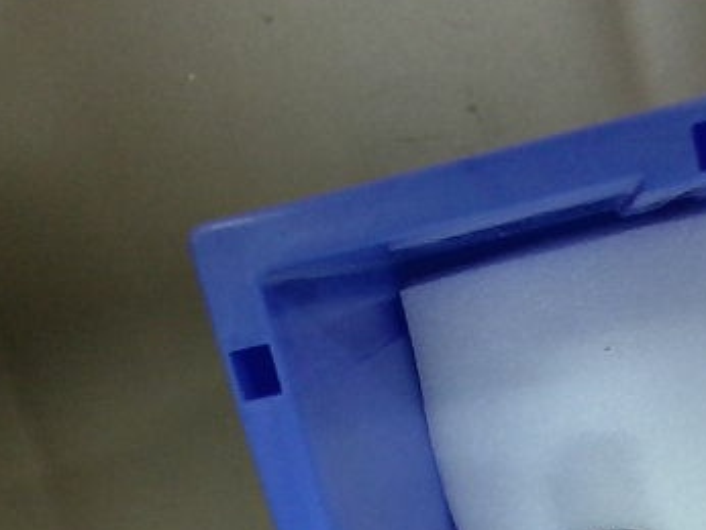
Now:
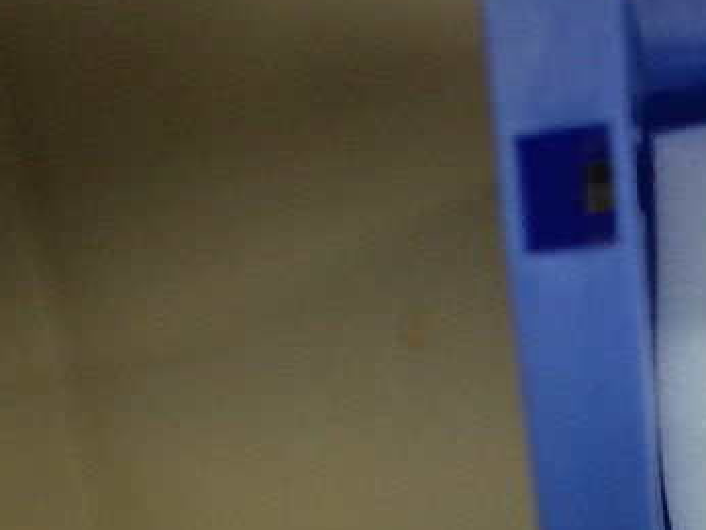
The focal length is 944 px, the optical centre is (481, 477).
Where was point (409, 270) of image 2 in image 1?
hidden
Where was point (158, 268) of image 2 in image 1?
[101, 402]
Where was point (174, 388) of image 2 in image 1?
[121, 484]
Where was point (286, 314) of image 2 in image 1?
[192, 424]
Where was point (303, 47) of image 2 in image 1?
[181, 249]
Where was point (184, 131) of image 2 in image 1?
[109, 310]
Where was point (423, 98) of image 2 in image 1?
hidden
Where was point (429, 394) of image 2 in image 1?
hidden
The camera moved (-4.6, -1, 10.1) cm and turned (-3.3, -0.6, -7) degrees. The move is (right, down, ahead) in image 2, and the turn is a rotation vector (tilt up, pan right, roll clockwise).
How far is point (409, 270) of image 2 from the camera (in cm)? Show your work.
Same point in image 1: hidden, so can't triangulate
Estimated depth ~ 21.9 cm
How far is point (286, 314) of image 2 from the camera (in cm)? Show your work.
Same point in image 1: (192, 424)
Lens distortion: small
Corrected for the turn = (192, 424) rotated by (3.3, 0.6, 7) degrees = (213, 335)
Shift in x = 213 - 286 = -73 px
Pixels from centre = 213 - 481 = -268 px
Depth = (focal length * move right - pixels from centre * move ahead) / shift = (944 * (-4.6) - (-268) * 10.1) / (-73) = (-4342.4 - (-2706.8)) / (-73) = -1635.6 / (-73) = 22.4 cm
